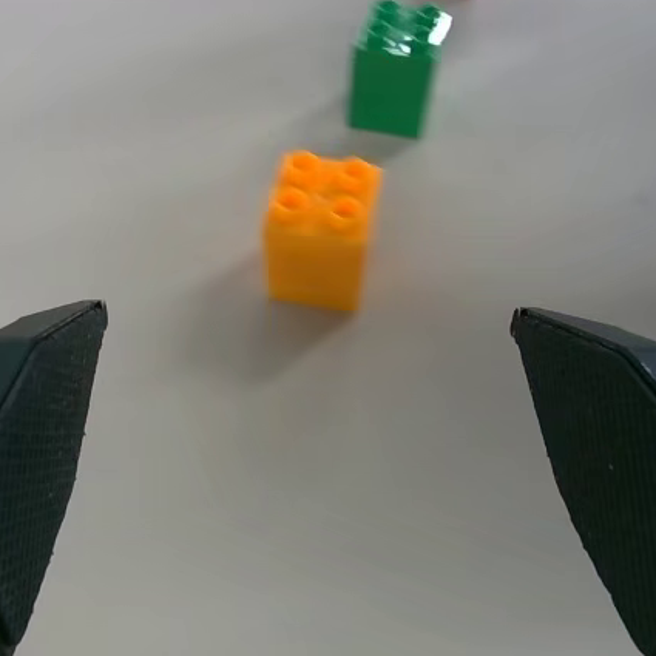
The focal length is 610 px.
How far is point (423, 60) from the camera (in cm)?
23.4
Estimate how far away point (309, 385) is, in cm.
18.6
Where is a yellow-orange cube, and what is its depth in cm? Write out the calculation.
Location: (321, 212)
Endpoints: (303, 302), (331, 160)
Span in pixels = sqrt((331 - 303)^2 + (302 - 160)^2) = 145 px
True span: about 4.8 cm
Distance from the camera = focal length * true span / span in pixels = 610 * 4.8 / 145 = 20.2 cm
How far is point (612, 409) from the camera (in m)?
0.075
